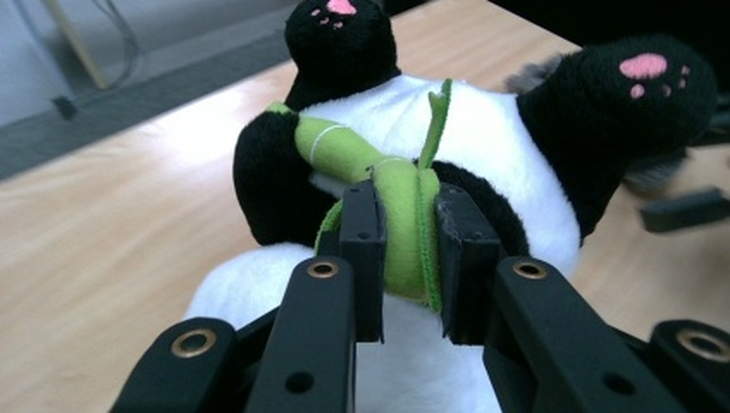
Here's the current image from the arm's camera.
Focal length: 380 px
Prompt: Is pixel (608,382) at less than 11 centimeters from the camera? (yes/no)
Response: yes

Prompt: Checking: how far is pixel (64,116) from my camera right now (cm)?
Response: 125.7 centimeters

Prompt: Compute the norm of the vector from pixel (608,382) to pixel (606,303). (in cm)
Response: 26.4 centimeters

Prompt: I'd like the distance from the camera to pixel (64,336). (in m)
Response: 0.234 meters

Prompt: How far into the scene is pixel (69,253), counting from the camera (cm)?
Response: 26.7 centimeters

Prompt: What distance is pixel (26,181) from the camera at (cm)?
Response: 30.3 centimeters

